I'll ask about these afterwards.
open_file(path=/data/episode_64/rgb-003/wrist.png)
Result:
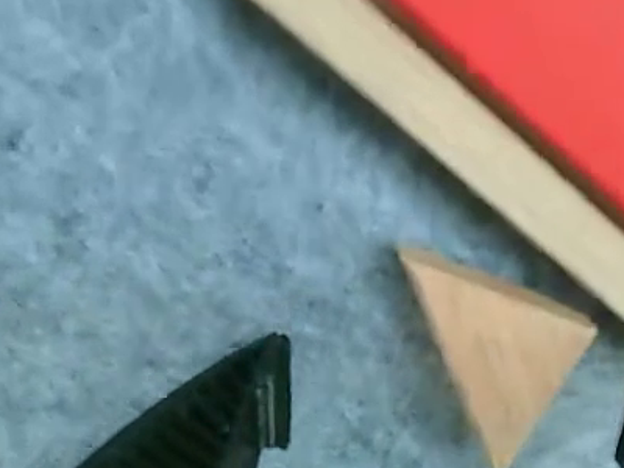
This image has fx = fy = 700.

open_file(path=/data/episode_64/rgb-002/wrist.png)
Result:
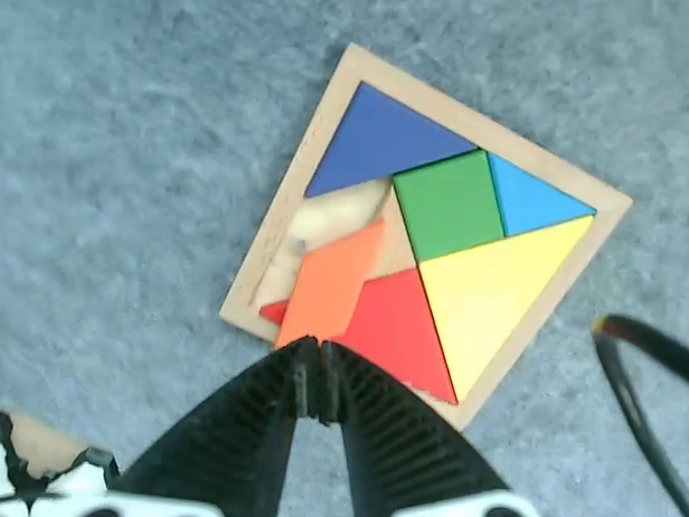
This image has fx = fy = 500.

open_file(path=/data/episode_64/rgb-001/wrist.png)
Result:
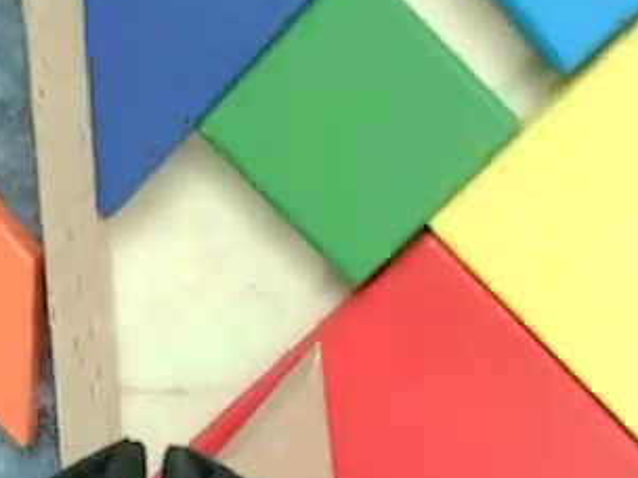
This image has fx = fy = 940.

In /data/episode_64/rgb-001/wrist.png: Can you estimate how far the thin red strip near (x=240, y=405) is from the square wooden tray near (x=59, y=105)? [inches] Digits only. 2.3
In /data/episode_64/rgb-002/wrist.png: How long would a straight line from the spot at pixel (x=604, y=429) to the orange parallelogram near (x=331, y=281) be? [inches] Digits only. 5.7
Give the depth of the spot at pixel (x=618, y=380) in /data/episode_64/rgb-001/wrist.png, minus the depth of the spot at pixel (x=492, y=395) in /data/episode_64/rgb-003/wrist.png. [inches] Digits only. 1.5
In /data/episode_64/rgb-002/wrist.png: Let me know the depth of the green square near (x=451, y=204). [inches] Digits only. 7.5
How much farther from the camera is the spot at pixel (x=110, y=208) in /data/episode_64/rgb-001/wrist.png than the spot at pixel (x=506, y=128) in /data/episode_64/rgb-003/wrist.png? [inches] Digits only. 1.9
